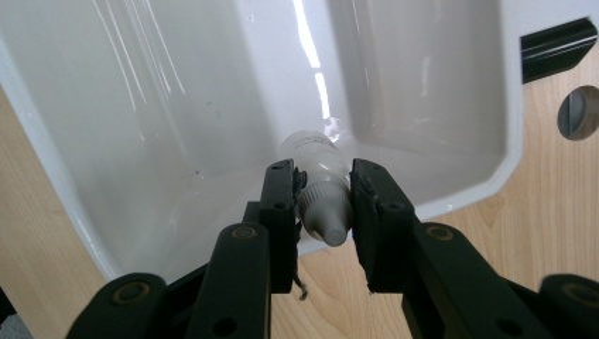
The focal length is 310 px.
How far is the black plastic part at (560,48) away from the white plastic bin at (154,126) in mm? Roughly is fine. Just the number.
310
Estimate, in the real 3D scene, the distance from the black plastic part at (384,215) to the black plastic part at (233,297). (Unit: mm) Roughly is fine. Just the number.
51
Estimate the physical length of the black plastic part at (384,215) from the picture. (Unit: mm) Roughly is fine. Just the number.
45
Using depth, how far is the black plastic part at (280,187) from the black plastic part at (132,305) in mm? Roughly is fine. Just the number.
59
